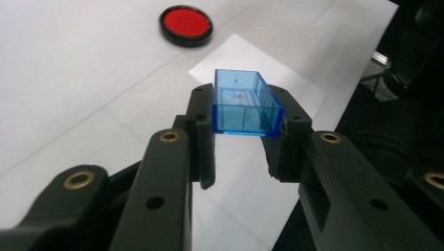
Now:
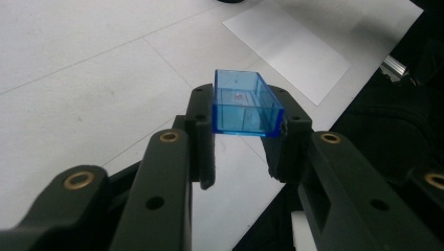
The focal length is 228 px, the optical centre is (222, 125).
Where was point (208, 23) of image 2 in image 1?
[175, 74]
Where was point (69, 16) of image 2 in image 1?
[23, 96]
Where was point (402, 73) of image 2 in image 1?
[384, 63]
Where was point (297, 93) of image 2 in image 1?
hidden
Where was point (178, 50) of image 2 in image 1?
[145, 113]
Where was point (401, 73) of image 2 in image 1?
[384, 63]
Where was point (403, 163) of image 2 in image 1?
hidden
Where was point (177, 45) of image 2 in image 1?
[143, 107]
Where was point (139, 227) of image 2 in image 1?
on the gripper
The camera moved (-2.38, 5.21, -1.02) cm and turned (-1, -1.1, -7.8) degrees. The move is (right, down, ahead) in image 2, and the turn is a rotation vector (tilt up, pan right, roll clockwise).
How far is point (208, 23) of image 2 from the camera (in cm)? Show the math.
In image 1: (175, 74)
Lens distortion: small
With the camera's turn undone = (175, 74) rotated by (1, 1.1, 7.8) degrees = (187, 64)
Shift in y = 64 - 23 = 41 px
Pixels from centre = 64 - 125 = -61 px
Depth = (focal length · move down - pixels from centre · move ahead) / shift = (228 · 5.21 - (-61) · (-1.02)) / 41 = (1187.88 - 62.22) / 41 = 1125.66 / 41 = 27.5 cm
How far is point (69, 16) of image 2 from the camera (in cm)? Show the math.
In image 1: (23, 96)
Lens distortion: small
With the camera's turn undone = (23, 96) rotated by (1, 1.1, 7.8) degrees = (36, 66)
Shift in y = 66 - 16 = 50 px
Pixels from centre = 66 - 125 = -59 px
Depth = (focal length · move down - pixels from centre · move ahead) / shift = (228 · 5.21 - (-59) · (-1.02)) / 50 = (1187.88 - 60.18) / 50 = 1127.7 / 50 = 22.6 cm
